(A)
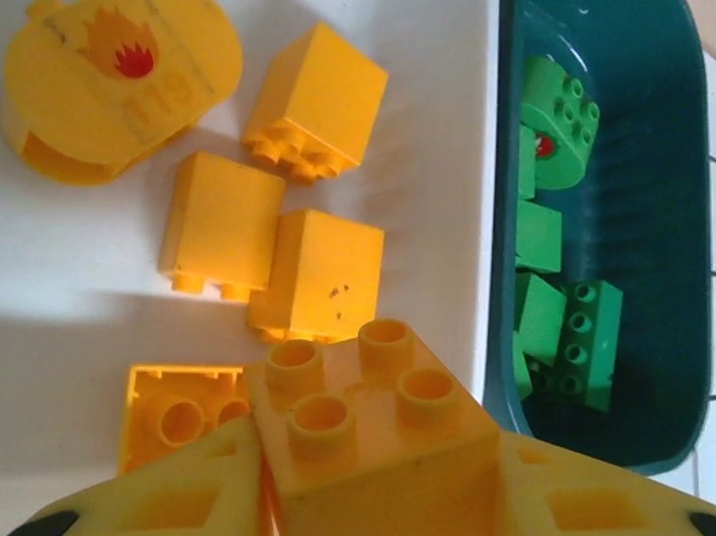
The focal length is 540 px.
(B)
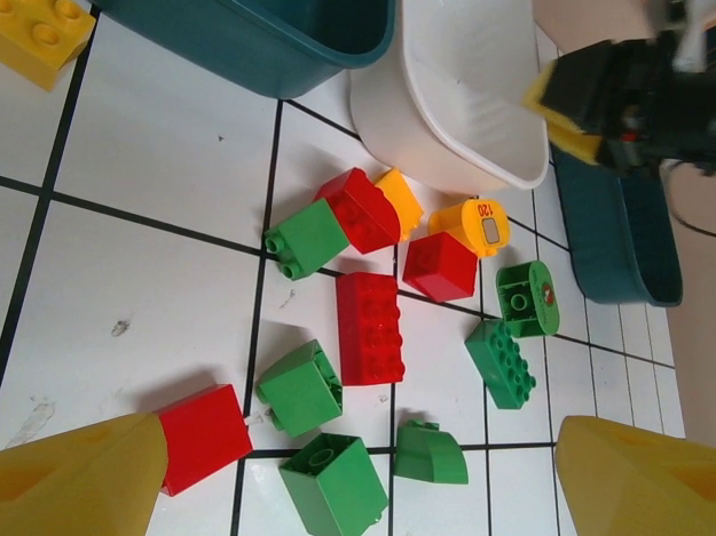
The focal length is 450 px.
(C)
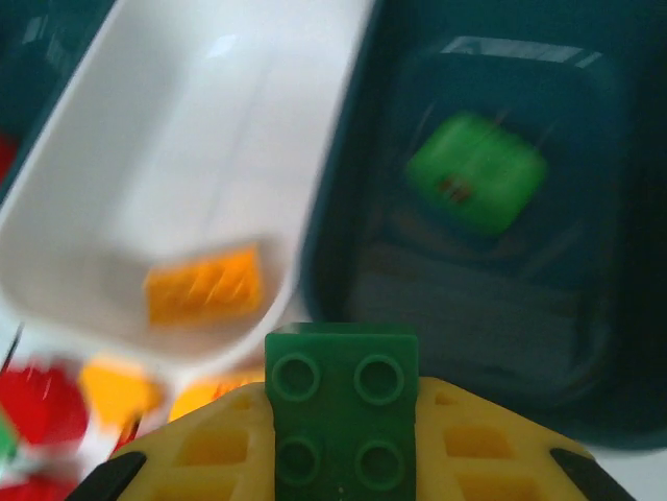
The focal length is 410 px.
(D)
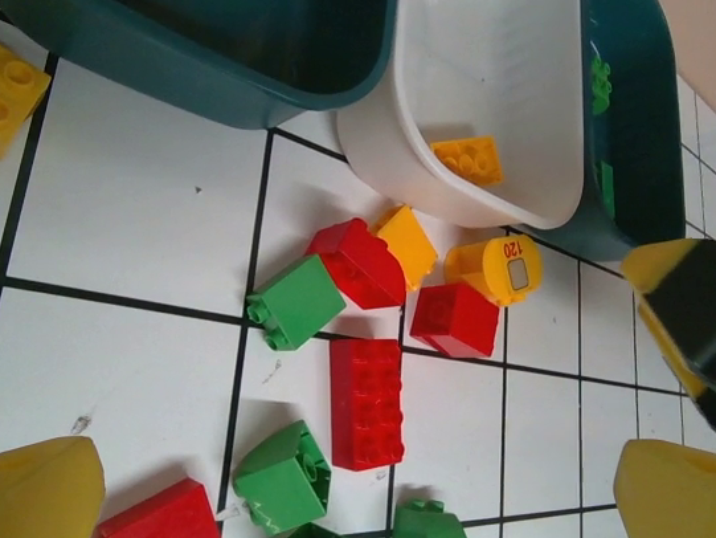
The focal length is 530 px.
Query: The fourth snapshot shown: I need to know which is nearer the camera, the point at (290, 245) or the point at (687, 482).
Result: The point at (687, 482).
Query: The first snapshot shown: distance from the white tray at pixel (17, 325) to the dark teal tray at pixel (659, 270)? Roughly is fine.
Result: 29 cm.
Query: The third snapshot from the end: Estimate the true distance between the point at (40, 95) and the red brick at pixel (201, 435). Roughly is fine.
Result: 16 cm.
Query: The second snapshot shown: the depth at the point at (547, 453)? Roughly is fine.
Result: 39 cm.
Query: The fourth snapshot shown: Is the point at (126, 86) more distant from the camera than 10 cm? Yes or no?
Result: Yes.
